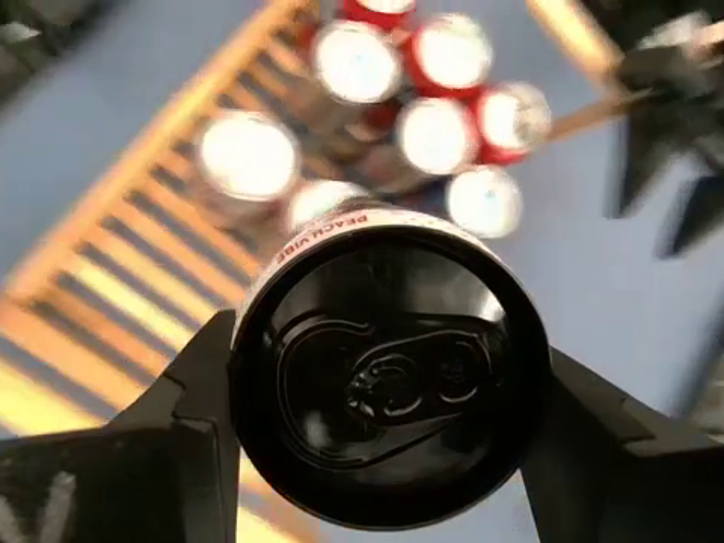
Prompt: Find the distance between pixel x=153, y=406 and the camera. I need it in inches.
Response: 3 in

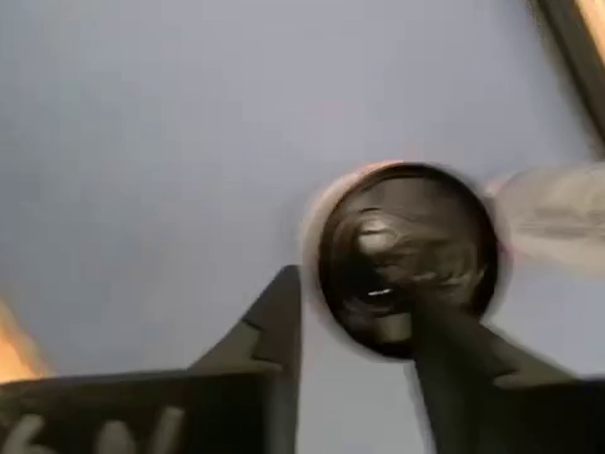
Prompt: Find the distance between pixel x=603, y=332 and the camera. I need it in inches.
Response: 12 in

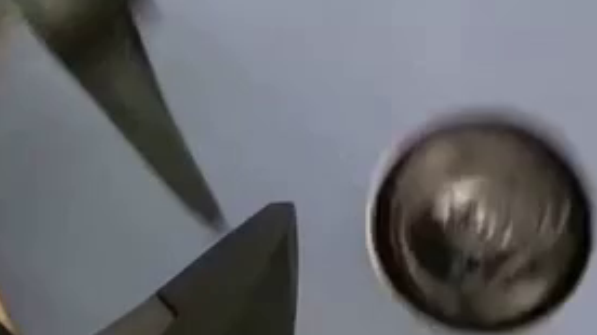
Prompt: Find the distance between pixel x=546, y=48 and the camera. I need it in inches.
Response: 14 in

